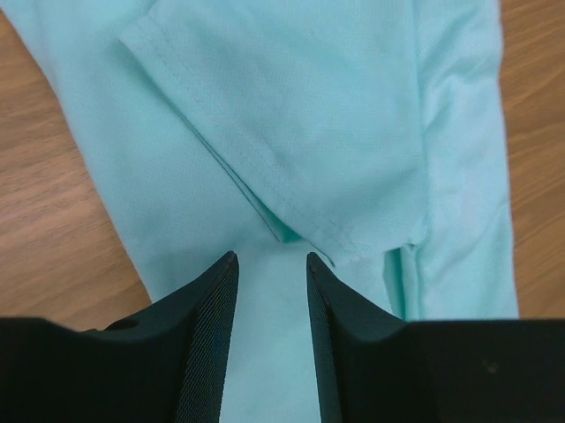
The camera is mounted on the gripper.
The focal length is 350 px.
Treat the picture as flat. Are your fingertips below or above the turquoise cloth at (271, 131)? below
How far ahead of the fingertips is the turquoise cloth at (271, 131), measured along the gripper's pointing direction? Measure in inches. 2.3
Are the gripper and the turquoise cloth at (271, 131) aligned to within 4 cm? yes
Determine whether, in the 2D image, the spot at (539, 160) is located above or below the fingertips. above
